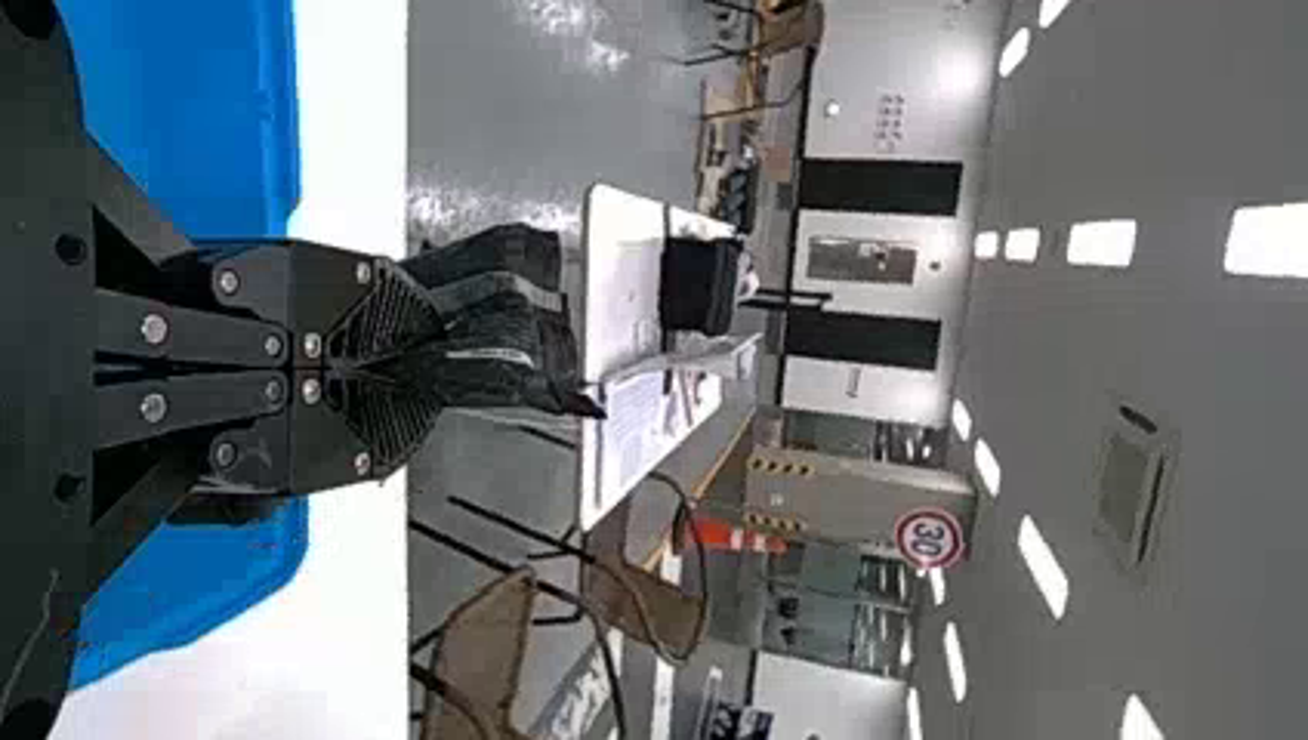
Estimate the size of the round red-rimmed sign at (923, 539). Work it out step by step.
True size ≈ 47.8 cm
Edges: (896, 539), (964, 539)
Apparent size = 964 − 896 = 68 px
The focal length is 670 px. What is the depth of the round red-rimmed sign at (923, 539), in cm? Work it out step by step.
Depth = focal length × true size ÷ apparent size = 670 × 47.8 ÷ 68 = 471.0 cm
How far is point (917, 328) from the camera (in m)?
9.04
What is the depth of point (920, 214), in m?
8.79
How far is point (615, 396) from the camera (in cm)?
122.4
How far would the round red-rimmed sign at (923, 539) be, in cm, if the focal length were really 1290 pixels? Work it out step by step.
Depth = focal length × true size ÷ apparent size = 1290 × 47.8 ÷ 68 = 906.8 cm
